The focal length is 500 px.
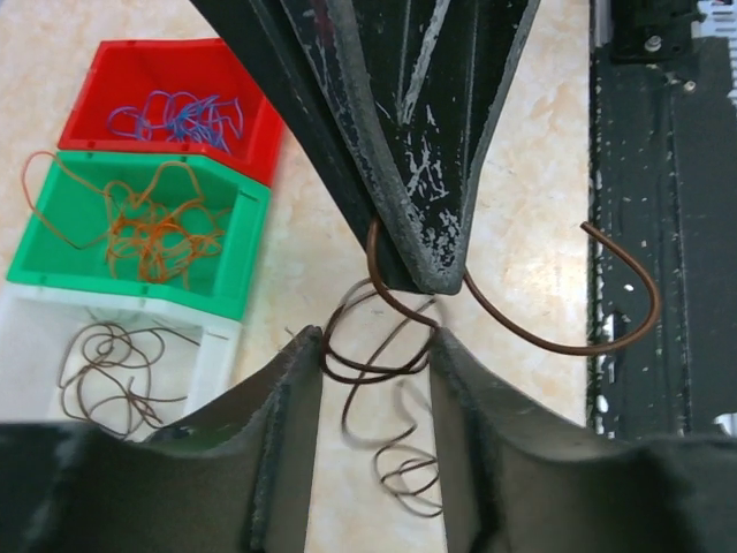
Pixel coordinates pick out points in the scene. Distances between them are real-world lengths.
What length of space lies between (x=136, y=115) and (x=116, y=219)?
0.109m

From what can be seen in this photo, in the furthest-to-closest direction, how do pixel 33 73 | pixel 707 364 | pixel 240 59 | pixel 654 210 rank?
pixel 33 73, pixel 654 210, pixel 707 364, pixel 240 59

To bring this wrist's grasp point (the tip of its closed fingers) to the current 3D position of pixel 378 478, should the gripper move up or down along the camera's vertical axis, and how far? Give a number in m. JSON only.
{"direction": "down", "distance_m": 0.133}

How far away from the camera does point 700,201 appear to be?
0.398 m

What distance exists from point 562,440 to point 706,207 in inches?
16.35

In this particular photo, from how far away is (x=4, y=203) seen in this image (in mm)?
520

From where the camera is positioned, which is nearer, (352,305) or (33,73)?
(352,305)

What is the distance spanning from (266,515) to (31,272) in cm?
40.4

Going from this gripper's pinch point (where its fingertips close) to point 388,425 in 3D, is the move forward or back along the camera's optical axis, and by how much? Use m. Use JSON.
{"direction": "forward", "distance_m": 0.236}

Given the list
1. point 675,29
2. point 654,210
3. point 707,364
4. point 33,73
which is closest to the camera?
point 707,364

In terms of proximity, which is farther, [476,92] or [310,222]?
[310,222]

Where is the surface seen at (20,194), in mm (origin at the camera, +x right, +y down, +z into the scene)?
(-365, -86, 521)

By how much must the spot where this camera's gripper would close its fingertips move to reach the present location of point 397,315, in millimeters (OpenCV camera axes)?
(22, 13, 264)

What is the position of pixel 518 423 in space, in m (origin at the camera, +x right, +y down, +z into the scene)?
(0.024, 0.023, 0.078)

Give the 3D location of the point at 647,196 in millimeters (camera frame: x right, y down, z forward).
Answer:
(233, -67, 409)

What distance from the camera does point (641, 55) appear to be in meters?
0.446

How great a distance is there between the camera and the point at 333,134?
93 mm

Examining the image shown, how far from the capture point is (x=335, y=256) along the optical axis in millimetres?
440

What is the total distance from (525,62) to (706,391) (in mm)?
327

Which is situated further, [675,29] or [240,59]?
[675,29]

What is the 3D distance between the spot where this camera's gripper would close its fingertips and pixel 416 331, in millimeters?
261

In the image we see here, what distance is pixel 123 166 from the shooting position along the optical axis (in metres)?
0.417

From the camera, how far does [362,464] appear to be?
37.9cm

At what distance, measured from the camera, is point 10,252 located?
498 mm

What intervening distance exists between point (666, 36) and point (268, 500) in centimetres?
53.3

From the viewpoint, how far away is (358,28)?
83mm

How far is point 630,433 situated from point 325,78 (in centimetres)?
36.4
